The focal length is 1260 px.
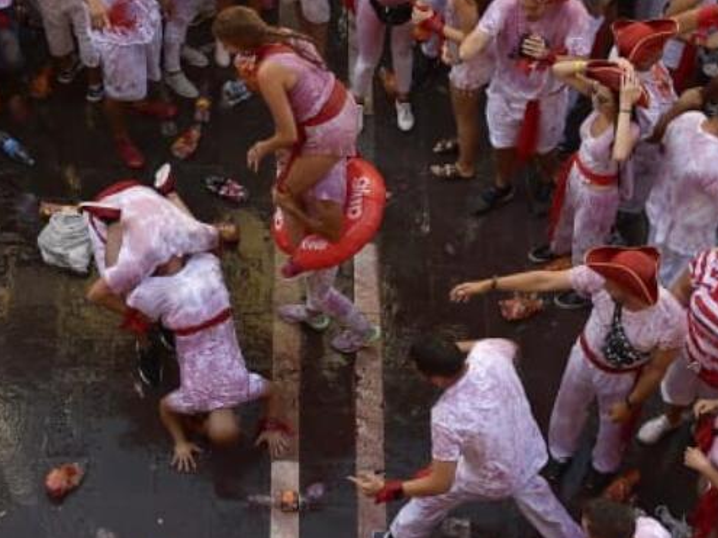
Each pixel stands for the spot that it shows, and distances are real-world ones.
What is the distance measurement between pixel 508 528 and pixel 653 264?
1878 millimetres

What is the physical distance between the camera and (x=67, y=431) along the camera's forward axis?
7926 mm

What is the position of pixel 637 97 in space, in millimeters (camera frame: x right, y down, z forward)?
(1629, -997, 7617)

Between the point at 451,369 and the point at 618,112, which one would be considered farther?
the point at 618,112

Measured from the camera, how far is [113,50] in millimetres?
8883

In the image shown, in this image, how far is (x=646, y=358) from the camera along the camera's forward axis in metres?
6.96

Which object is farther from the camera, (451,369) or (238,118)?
(238,118)

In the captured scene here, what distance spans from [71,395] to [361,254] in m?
2.34

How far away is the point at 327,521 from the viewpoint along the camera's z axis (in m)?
7.53

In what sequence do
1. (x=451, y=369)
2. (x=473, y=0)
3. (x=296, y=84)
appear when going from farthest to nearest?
1. (x=473, y=0)
2. (x=296, y=84)
3. (x=451, y=369)

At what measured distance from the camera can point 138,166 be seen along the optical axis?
31.5 feet

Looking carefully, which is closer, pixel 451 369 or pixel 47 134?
pixel 451 369

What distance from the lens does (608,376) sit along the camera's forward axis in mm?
7112

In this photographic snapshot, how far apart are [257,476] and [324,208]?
1.72m

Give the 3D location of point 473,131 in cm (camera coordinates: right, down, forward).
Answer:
(83, -100, 940)

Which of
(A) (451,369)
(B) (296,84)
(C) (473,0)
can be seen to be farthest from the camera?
(C) (473,0)

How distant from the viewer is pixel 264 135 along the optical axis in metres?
9.96

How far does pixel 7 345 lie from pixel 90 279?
803 millimetres

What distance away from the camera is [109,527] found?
7.43 m

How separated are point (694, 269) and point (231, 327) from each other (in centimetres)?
261

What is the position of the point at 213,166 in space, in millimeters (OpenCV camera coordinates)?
(-1125, -790, 9732)

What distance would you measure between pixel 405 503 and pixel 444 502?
772mm

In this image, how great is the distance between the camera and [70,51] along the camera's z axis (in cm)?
1004
